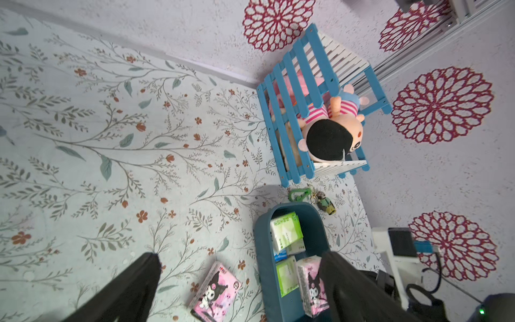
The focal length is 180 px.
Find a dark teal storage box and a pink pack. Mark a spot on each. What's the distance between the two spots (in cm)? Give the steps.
Dark teal storage box: pixel (279, 304), depth ≈ 29.9 cm
Pink pack: pixel (210, 304), depth ≈ 27.3 cm
Difference across the image ≈ 11.3 cm
Depth difference = 29.9 − 27.3 = 2.6 cm
Distance = √(difference across the image² + depth difference²) = √(11.3² + 2.6²) = 11.6 cm
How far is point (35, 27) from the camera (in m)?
0.304
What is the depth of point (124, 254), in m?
0.264
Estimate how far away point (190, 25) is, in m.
0.413
